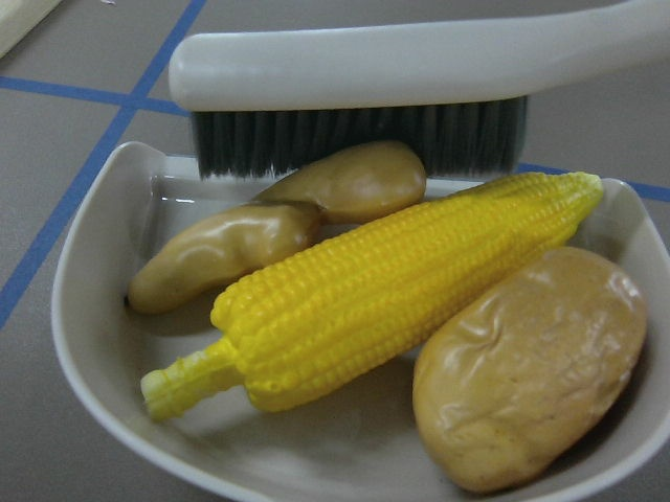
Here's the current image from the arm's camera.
bigger one? the brown potato at pixel x=527, y=368 vs the yellow corn cob
Use a full sentence. -> The bigger of the two, the brown potato at pixel x=527, y=368 or the yellow corn cob, is the yellow corn cob.
Can you estimate how wide the yellow corn cob actually is? Use a full sentence. -> To fit around the yellow corn cob, the fingers should spread 5 centimeters.
how far is it the yellow corn cob at pixel x=329, y=313 to the brown potato at pixel x=527, y=368
Use a full sentence. -> The segment joining the yellow corn cob at pixel x=329, y=313 and the brown potato at pixel x=527, y=368 has a length of 6 centimeters.
